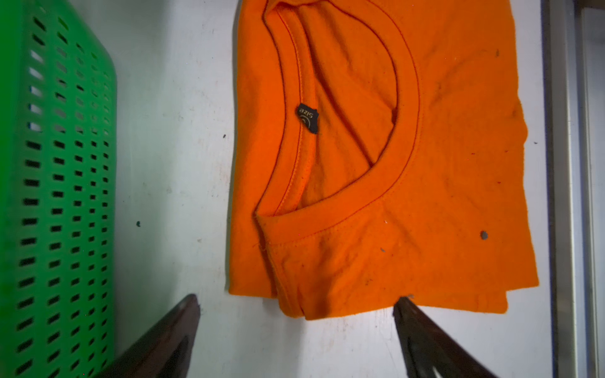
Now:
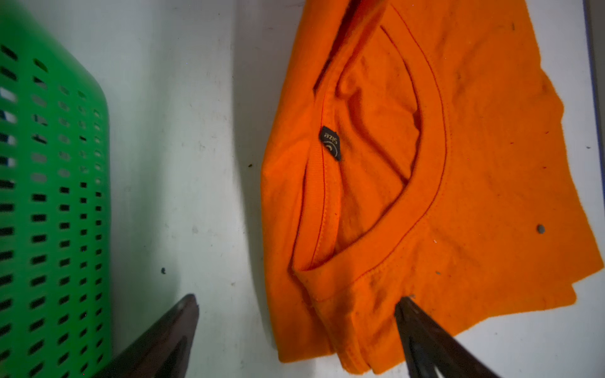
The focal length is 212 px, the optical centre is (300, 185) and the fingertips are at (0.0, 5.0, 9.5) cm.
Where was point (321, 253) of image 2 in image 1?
[283, 208]
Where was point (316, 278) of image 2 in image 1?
[273, 223]
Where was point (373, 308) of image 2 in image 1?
[318, 264]
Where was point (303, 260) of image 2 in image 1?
[267, 210]
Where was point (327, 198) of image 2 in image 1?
[298, 162]
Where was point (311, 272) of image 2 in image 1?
[270, 217]
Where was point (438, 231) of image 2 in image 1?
[390, 214]
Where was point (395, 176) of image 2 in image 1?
[363, 158]
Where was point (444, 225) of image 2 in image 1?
[396, 210]
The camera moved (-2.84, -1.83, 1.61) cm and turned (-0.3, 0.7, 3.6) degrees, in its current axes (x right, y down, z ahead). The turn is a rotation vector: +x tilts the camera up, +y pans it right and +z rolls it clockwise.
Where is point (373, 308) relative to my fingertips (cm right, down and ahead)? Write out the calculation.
In image 1: (318, 264)
Lens distortion: small
Without the rotation = (318, 264) rotated by (0.3, -0.7, -3.6) degrees = (320, 261)
Parallax in x = 320 - 373 = -53 px
Pixels from centre = 320 - 300 = 20 px
Depth = (focal length * move right - pixels from centre * move ahead) / parallax = (212 * (-2.84) - 20 * 1.61) / (-53) = (-602.08 - 32.2) / (-53) = -634.28 / (-53) = 12.0 cm
Right of the camera: about 4.1 cm
Down from the camera: about 6.5 cm
Offset = (right, down, depth) - fingertips = (4.1, 6.5, 12.0) - (0.0, 5.0, 9.5) = (4.1, 1.5, 2.5) cm
Is that point where the fingertips would close? no
